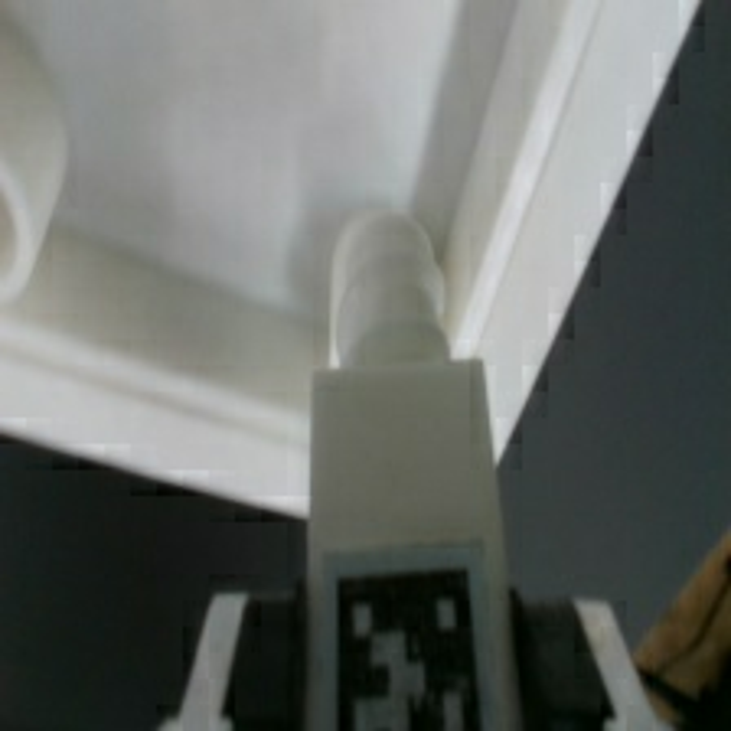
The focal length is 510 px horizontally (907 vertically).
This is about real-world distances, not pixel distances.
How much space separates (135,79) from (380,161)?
7.1 cm

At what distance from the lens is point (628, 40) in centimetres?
11.9

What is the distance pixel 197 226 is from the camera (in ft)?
0.547

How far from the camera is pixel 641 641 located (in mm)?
290

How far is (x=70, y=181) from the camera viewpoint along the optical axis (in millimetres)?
159

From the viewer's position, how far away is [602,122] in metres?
0.126

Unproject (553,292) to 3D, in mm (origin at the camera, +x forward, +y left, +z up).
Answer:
(147, -52, 11)

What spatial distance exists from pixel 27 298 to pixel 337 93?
0.098m

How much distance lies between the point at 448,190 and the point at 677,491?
148 millimetres

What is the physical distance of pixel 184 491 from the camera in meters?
0.226

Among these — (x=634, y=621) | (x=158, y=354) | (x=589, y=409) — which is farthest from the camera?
(x=634, y=621)

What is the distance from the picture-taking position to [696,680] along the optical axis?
4.992ft

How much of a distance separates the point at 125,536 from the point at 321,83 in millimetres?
161

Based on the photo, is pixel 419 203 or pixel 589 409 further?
pixel 589 409

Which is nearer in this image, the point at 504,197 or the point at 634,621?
the point at 504,197

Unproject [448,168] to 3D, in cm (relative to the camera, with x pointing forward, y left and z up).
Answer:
(16.1, -2.4, 3.4)

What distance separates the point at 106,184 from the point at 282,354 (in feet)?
0.201

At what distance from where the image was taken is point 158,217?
6.50 inches

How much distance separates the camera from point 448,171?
0.161 meters

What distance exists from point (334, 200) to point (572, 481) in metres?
0.134

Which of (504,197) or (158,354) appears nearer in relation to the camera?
(504,197)

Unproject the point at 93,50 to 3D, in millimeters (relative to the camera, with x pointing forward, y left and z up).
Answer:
(143, 77, 48)

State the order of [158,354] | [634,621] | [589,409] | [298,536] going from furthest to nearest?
1. [634,621]
2. [298,536]
3. [589,409]
4. [158,354]
